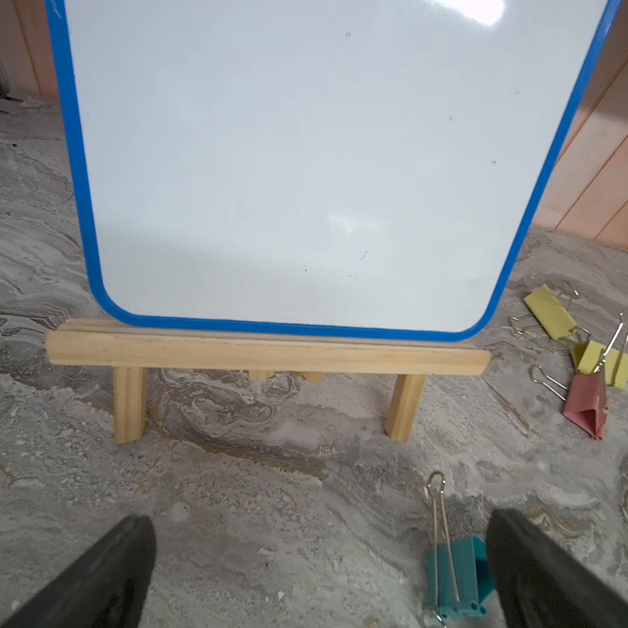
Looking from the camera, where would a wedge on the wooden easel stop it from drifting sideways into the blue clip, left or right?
Right.

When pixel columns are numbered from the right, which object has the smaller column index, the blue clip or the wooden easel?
The blue clip.

